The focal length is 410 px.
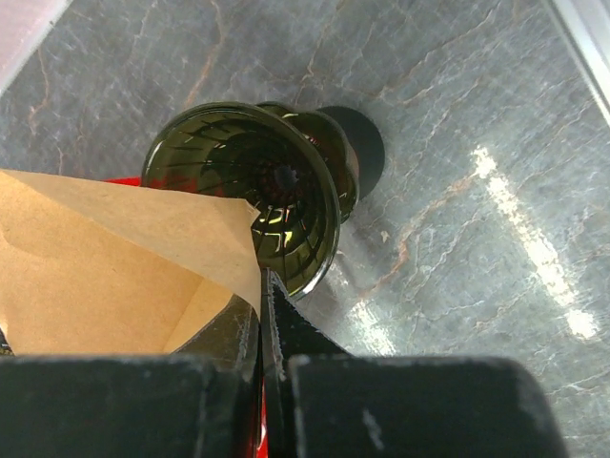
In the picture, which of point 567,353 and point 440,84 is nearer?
point 440,84

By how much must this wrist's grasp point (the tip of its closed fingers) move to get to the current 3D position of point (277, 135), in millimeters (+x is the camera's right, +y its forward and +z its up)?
(3, 41, 61)

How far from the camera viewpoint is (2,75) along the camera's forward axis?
47.7cm

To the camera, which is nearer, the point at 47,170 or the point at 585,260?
the point at 585,260

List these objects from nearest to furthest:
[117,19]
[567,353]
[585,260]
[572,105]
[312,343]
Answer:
[312,343] → [572,105] → [585,260] → [567,353] → [117,19]

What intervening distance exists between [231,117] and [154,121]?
0.938 feet

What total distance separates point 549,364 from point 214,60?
1.370 feet

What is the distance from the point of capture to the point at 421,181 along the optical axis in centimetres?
37.0

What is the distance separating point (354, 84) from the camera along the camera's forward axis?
0.362 metres

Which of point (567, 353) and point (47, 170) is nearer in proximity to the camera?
point (567, 353)

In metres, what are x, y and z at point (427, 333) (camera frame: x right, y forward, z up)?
(0.118, 0.412, -0.102)

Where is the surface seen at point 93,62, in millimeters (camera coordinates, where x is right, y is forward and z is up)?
(-234, 434, 185)

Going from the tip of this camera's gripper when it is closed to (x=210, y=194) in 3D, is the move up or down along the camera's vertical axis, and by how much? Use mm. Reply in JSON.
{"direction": "up", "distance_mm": 38}

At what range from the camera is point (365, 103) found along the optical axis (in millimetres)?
364

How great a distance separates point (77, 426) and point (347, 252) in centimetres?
38.7

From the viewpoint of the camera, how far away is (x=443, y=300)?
397 mm

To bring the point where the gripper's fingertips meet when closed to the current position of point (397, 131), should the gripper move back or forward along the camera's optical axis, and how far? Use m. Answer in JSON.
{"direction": "forward", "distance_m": 0.214}

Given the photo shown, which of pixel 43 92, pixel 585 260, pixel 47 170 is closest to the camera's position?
pixel 585 260

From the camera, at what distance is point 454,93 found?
1.119 ft

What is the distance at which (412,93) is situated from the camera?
13.78 inches

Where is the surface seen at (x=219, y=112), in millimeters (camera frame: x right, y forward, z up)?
(-39, 182, 52)

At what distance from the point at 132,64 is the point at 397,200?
30.9 cm

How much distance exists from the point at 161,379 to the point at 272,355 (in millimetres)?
45

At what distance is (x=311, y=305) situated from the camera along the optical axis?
1.453 feet

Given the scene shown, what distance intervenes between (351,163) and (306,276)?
84 millimetres

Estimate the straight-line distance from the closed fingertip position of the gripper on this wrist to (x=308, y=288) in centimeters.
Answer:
5.5

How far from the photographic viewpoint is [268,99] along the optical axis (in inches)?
15.30
